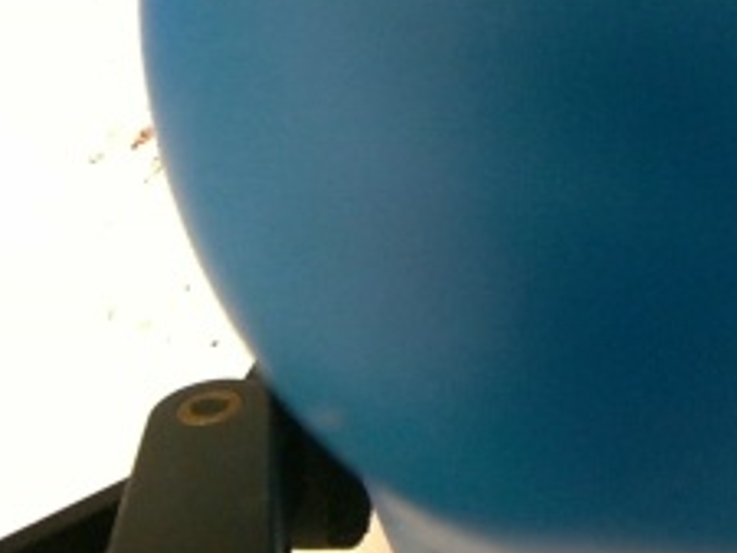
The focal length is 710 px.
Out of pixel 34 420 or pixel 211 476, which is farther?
pixel 34 420

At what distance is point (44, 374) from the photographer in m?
0.211

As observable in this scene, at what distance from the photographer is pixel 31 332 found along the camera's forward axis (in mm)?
219

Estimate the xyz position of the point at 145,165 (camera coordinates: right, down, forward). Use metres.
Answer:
(-0.071, -0.037, 0.247)

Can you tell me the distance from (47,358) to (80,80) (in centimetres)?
11.2

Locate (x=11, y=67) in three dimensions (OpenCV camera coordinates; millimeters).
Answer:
(-128, -77, 283)

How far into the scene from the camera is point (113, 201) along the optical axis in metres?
0.241

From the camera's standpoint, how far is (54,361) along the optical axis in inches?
8.38

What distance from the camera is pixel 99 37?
28.5 centimetres

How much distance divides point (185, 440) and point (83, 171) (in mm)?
191

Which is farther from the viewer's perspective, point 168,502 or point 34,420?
point 34,420

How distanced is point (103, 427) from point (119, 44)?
0.498 ft

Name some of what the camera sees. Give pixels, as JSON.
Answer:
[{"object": "blue container", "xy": [689, 178]}]

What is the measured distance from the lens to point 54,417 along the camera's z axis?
204 millimetres

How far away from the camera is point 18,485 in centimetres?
19.5

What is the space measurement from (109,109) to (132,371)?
10.4cm

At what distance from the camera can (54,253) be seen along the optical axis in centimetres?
23.3
